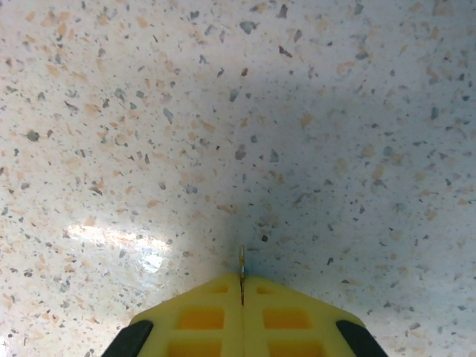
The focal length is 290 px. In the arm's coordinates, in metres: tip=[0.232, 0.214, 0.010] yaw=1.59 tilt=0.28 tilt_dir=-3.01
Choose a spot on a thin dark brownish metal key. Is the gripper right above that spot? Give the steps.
Thin dark brownish metal key: at (242, 262)
Spot straight below the gripper: (243, 286)
Error right in the picture ≈ -0.001 m
Error up in the picture ≈ 0.009 m
Picture right, in the arm's axes = (cos(yaw), sin(yaw)) = (cos(1.59), sin(1.59)) = (-0.019, 1.000)
Picture up, in the arm's axes = (-sin(yaw), cos(yaw)) = (-1.000, -0.019)
Move = error right · picture right + error up · picture up = -0.001 · (-0.019, 1.000) + 0.009 · (-1.000, -0.019) = (-0.009, -0.001) m
Goal = tip + move = (0.232, 0.214) + (-0.009, -0.001) = (0.223, 0.213) m
Length of the move = √((-0.009)² + (-0.001)²) = 0.009 m
Lined up (within 0.02 m)? 0.009 < 0.02, so yes
